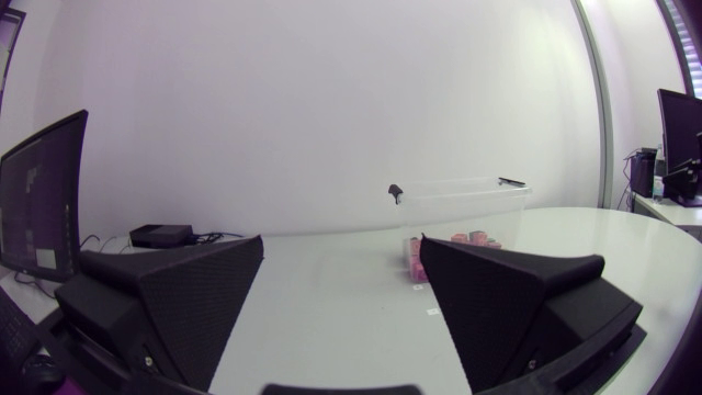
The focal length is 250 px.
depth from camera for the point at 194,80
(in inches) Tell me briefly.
In camera coordinates, the point at 194,80 has a depth of 28.5 inches.
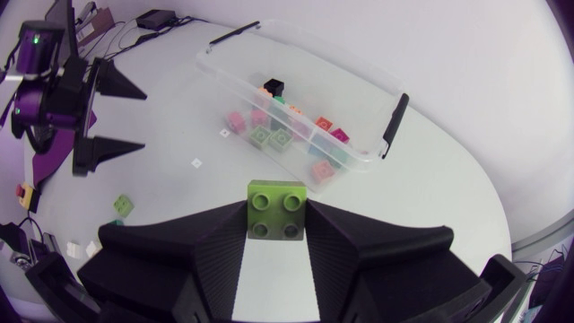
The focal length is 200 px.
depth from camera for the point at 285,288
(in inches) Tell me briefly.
In camera coordinates, the point at 285,288 has a depth of 10.3 inches.
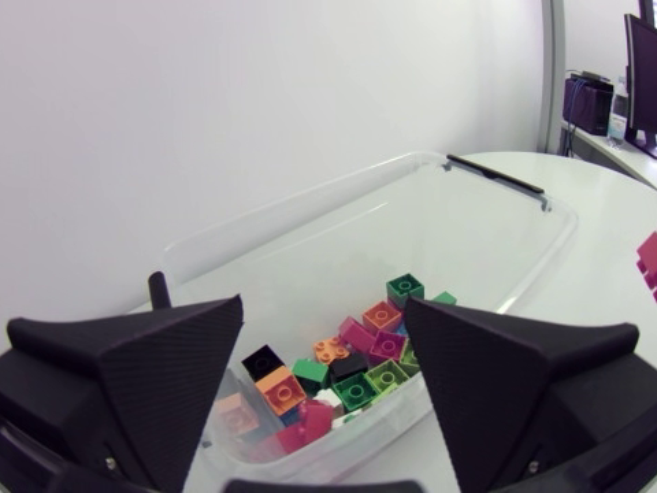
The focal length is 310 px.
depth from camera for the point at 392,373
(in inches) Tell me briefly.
In camera coordinates, the point at 392,373 has a depth of 10.9 inches.
